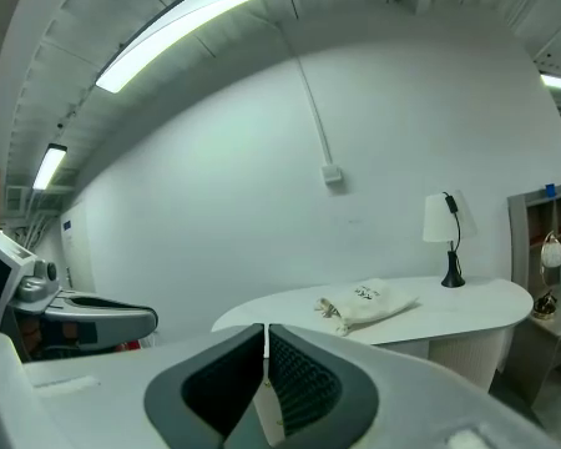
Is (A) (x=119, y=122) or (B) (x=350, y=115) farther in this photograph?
(A) (x=119, y=122)

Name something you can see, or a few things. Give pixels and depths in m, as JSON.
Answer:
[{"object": "bag", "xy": [367, 303], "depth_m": 0.564}]

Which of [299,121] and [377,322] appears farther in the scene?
[299,121]

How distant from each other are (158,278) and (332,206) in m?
1.43

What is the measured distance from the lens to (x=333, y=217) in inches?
37.89

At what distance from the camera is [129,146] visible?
1.48m

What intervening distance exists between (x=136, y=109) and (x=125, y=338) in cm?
228.4

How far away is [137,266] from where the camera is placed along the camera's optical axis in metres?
1.43

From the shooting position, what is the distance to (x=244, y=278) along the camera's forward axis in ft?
3.63

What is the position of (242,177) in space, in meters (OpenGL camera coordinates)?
(-0.228, 0.284, -1.110)

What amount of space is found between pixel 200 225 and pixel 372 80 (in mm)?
1383

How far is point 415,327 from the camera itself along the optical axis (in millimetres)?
426

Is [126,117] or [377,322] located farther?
[126,117]

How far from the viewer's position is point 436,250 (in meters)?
0.81

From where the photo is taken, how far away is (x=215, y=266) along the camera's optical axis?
3.843 feet

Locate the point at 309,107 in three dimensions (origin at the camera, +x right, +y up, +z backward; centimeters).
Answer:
(17.2, 66.7, -98.8)

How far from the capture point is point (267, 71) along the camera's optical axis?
1058 mm

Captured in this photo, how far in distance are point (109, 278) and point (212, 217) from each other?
1702 millimetres
